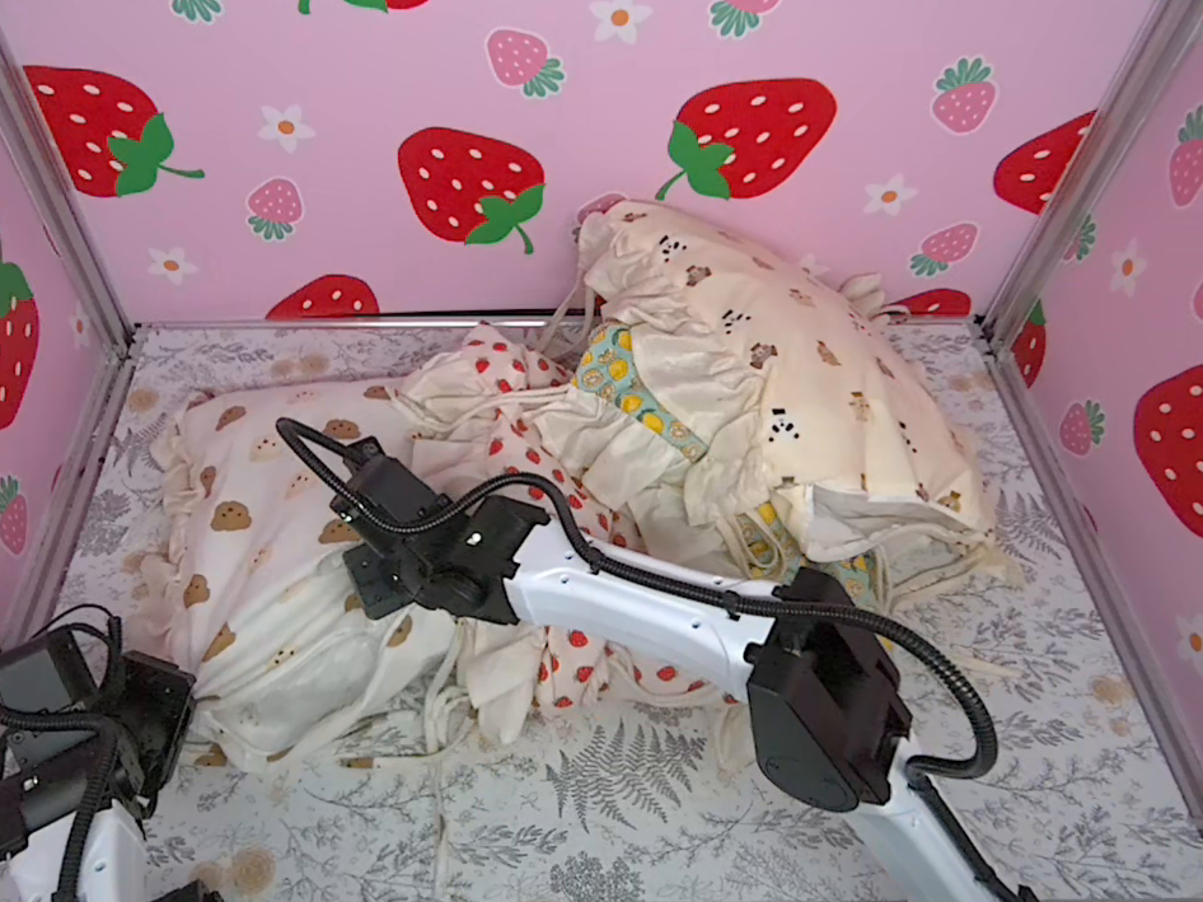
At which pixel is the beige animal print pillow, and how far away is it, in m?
(810, 401), 0.872 m
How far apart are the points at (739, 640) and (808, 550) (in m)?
0.35
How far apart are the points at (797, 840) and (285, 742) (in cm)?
47.6
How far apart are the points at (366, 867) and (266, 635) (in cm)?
22.3
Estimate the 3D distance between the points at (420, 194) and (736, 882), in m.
0.82
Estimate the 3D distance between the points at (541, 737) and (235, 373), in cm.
61.1
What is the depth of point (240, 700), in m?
0.83
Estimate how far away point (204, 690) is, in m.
0.82
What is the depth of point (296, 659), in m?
0.84
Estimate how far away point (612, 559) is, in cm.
61.3
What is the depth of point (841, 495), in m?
0.85
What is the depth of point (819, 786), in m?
0.55
